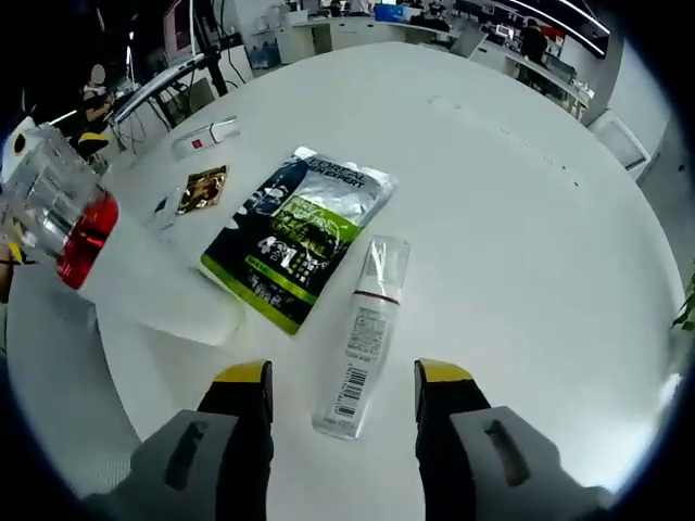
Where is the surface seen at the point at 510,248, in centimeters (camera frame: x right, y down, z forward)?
(14.6, -1.1, 16.2)

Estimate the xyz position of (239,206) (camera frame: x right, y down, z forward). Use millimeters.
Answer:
(-103, -53, 205)

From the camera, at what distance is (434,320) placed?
0.471 ft

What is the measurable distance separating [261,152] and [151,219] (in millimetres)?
171

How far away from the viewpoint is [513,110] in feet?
0.958

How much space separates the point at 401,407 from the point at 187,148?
1.336 ft

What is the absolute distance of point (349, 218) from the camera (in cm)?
18.1

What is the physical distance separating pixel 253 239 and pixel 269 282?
44 millimetres

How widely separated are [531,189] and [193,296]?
1.203 ft

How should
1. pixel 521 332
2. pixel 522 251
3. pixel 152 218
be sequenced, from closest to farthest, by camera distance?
pixel 521 332 → pixel 522 251 → pixel 152 218

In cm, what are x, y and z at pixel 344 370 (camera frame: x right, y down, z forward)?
(0.0, 5.6, 10.8)

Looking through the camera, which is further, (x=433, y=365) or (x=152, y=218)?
(x=152, y=218)

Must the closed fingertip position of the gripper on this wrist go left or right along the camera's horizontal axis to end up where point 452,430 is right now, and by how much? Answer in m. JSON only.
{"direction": "right", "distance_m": 0.023}

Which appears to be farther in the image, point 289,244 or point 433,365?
point 289,244

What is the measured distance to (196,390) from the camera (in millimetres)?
129

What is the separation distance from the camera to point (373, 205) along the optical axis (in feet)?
0.615

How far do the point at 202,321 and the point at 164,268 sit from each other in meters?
0.086

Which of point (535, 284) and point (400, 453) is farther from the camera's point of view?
point (535, 284)

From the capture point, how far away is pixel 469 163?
211mm

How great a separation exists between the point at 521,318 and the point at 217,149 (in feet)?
1.314

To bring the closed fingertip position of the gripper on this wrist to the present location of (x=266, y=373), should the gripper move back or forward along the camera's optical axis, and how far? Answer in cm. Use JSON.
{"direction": "back", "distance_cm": 3.8}

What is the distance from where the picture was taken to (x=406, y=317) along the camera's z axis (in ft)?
0.481

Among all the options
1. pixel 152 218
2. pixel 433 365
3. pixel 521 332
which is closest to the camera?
pixel 433 365

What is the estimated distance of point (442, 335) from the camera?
0.454ft

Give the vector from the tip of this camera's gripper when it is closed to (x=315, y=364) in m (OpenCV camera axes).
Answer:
(-0.030, 0.011, 0.010)

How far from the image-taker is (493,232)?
0.558 feet

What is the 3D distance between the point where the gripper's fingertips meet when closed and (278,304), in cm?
6.9
